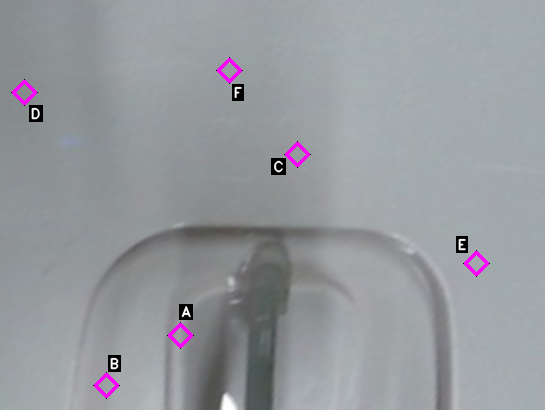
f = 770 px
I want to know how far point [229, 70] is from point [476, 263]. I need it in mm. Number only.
78
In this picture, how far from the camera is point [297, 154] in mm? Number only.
184
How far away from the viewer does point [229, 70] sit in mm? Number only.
178
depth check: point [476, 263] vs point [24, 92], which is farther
point [476, 263]
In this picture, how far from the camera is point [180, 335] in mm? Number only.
184
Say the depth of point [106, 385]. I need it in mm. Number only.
182
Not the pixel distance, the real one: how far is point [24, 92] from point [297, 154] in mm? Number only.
63
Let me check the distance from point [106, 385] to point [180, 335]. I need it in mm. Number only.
22
